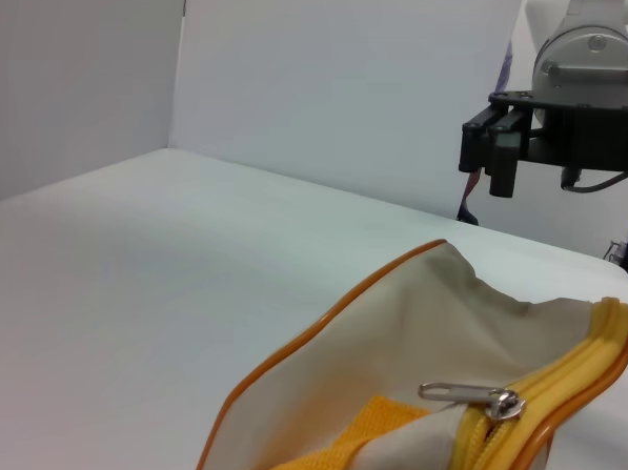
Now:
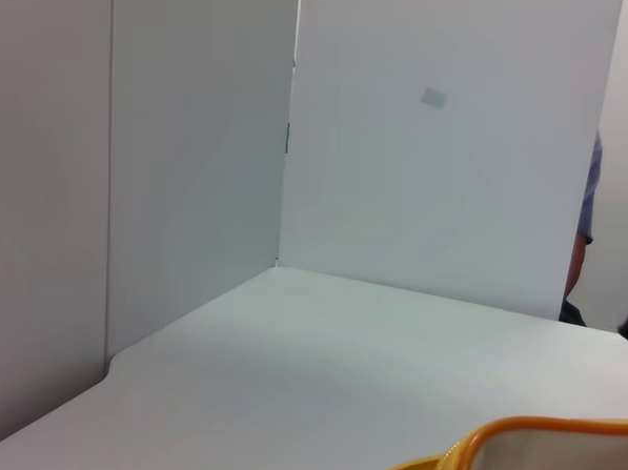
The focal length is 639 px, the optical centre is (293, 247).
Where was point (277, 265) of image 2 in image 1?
[169, 146]
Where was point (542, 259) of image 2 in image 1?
[446, 155]
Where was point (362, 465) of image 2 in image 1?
[223, 344]
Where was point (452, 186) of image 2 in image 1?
[362, 70]
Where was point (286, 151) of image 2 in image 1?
[183, 15]
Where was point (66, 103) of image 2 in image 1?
out of view
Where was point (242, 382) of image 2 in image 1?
[101, 256]
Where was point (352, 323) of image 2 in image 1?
[241, 208]
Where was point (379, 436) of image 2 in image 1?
[248, 317]
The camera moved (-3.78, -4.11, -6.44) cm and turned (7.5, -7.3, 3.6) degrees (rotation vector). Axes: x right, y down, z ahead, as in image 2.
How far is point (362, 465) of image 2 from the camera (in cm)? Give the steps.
Same point in image 1: (223, 344)
Lens distortion: small
Corrected for the turn = (223, 344) rotated by (-7.5, 7.3, -3.6) degrees = (313, 433)
Disparity in x = 313 - 362 = -49 px
Pixels from centre = 313 - 293 = 20 px
Depth = (focal length * move right - pixels from centre * move ahead) / disparity = (639 * (-3.78) - 20 * (-6.44)) / (-49) = (-2415.42 - (-128.8)) / (-49) = -2286.62 / (-49) = 46.7 cm
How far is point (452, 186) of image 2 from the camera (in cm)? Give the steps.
Same point in image 1: (362, 70)
Lens distortion: small
Corrected for the turn = (362, 70) rotated by (-7.5, 7.3, -3.6) degrees = (434, 148)
Disparity in y = 148 - 186 = -38 px
Pixels from centre = 148 - 247 = -99 px
Depth = (focal length * move down - pixels from centre * move ahead) / disparity = (639 * (-4.11) - (-99) * (-6.44)) / (-38) = (-2626.29 - 637.56) / (-38) = -3263.85 / (-38) = 85.9 cm
